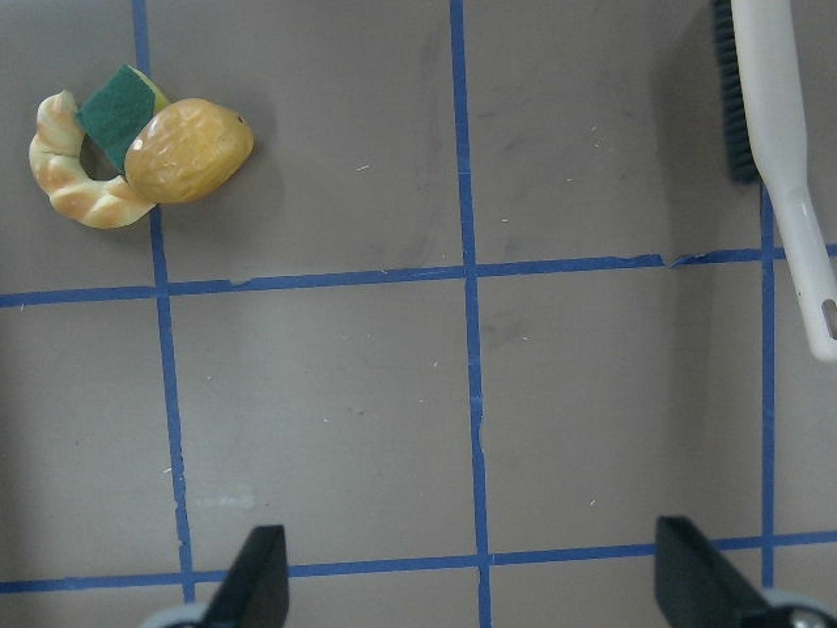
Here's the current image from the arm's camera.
required lateral move for the beige hand brush at (784, 156) ... right
Up or down in image to aim the jaws at the beige hand brush at (784, 156) ... up
distance camera to the beige hand brush at (784, 156) ... 0.423 meters
